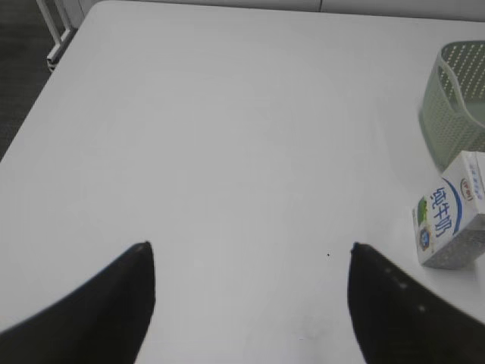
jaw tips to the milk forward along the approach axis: 19.8 cm
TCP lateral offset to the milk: 17.8 cm to the right
